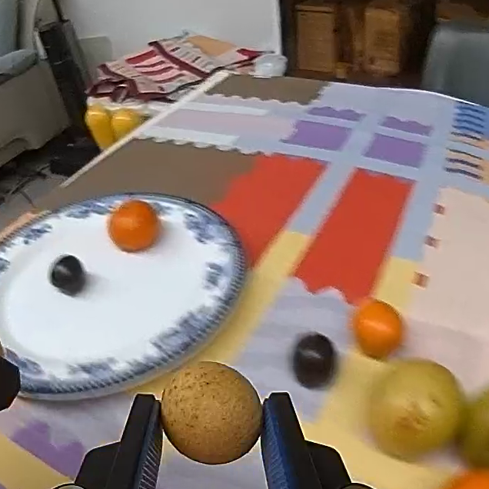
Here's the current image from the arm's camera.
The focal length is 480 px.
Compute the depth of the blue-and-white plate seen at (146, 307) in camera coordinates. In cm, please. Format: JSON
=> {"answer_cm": 32.1}
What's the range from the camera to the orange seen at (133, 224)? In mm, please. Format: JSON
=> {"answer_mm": 354}
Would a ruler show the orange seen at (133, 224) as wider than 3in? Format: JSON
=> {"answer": false}
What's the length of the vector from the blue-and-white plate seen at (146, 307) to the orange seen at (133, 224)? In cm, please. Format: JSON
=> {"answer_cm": 7.1}
